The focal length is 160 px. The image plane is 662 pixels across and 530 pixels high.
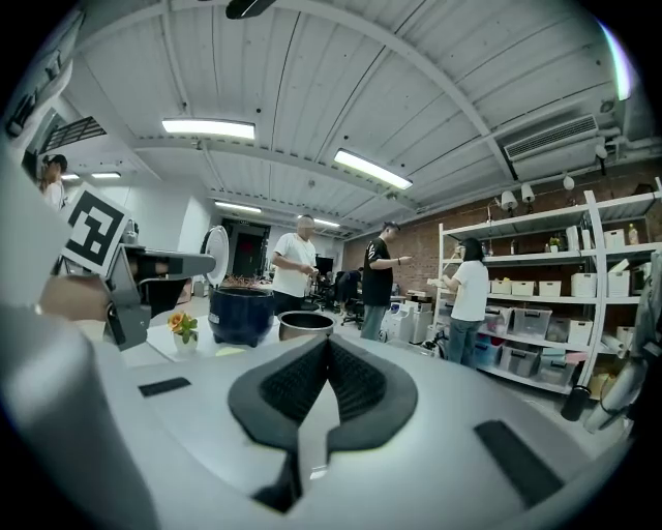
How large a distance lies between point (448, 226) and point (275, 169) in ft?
11.234

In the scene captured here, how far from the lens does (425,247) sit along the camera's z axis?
2929mm

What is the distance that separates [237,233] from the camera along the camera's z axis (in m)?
4.940

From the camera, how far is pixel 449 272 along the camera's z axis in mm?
2247

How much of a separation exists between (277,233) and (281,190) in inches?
75.41

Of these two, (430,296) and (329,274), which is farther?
(329,274)

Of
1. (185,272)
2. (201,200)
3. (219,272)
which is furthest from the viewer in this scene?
(201,200)

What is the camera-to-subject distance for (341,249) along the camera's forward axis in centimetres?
577.8

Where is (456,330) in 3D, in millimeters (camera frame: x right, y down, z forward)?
(1231, 700, 1194)

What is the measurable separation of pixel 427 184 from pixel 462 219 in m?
0.909

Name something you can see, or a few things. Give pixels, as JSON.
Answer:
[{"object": "metal inner pot", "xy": [304, 325]}]

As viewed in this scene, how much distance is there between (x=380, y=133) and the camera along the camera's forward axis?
1619 millimetres

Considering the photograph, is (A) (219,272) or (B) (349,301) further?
(B) (349,301)

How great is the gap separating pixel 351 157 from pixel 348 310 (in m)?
2.947

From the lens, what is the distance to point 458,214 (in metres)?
2.327

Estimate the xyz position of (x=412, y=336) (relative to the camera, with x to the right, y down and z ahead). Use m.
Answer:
(1.395, 1.330, 2.317)

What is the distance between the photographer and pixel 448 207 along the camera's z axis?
8.002 ft

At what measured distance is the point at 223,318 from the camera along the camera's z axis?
1.653 feet
